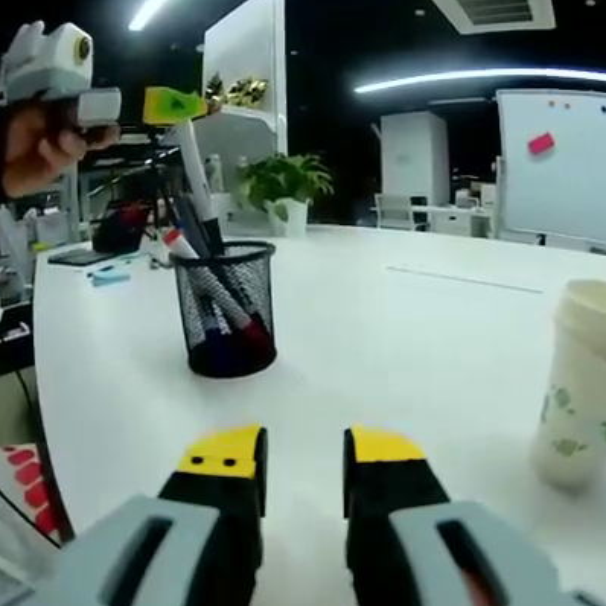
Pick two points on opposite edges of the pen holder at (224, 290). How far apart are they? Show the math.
Physical size: about 7.4 cm
Edge pixels: (181, 318), (271, 303)
Apparent size = sqrt((271 - 181)^2 + (318 - 303)^2) = 91 px
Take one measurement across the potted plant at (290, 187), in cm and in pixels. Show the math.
Physical size: about 28.5 cm
Edge pixels: (262, 211), (321, 163)
Apparent size = sqrt((321 - 262)^2 + (211 - 163)^2) = 76 px
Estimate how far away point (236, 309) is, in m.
0.236
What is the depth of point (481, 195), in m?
4.982
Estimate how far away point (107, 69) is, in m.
2.837
